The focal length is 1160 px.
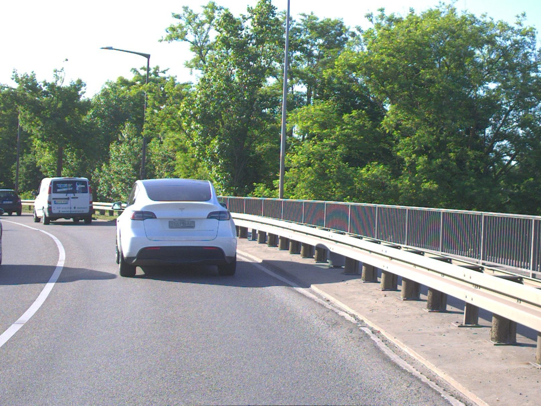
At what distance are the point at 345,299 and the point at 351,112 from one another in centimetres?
3009

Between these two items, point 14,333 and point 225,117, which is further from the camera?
point 225,117

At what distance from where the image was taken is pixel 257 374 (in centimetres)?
945

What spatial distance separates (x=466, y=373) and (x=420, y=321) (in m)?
3.33

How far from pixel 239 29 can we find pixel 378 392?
37.8 metres

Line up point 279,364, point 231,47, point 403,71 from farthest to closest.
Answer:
point 231,47 → point 403,71 → point 279,364

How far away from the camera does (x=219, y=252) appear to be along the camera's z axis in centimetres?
1818

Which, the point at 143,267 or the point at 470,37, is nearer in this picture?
the point at 143,267

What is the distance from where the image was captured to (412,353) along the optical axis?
1059 centimetres

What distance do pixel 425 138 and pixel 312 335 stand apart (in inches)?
1083

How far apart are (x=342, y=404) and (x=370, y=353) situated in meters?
2.18

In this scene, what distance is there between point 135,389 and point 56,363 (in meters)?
1.54

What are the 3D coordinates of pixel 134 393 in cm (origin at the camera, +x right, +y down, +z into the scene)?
(-100, 139, 854)

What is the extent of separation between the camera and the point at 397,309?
541 inches

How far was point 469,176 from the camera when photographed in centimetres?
4575

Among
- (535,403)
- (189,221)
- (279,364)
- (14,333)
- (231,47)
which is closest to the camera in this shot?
(535,403)

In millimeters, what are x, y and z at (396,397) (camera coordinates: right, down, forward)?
(929, 1426, 8567)

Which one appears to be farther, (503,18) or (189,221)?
(503,18)

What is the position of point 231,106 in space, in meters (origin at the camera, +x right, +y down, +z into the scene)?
(-1.51, -3.76, 45.34)

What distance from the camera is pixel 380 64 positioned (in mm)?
39702

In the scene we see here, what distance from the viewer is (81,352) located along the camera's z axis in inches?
421

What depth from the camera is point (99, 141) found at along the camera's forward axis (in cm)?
6576

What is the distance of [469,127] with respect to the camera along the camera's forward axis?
38.7m
